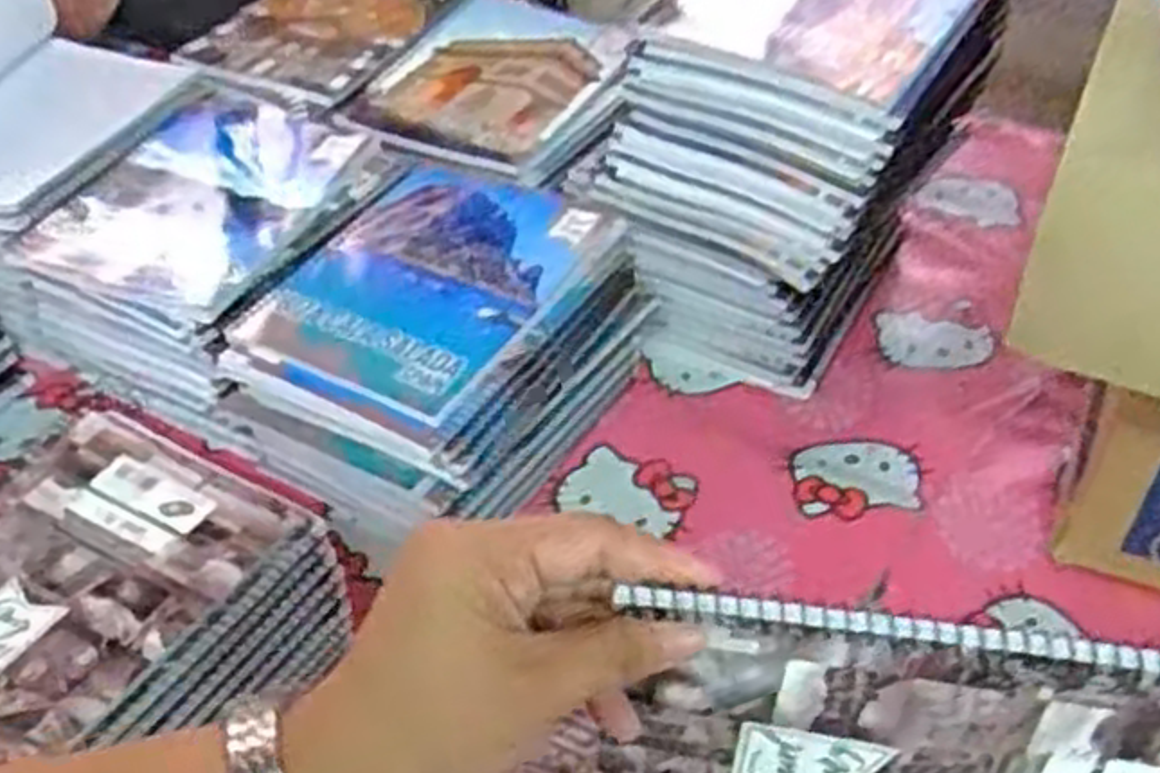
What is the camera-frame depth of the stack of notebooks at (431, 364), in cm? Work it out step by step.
Edges: (218, 356), (639, 353)
Real span across the line of sight ≈ 25.8 cm
Span in the image = √((639 − 218)² + (356 − 353)²) = 421 px
Focal length ≈ 1240 px
Distance = focal length × real span / span in the image = 1240 × 25.8 / 421 = 76.0 cm
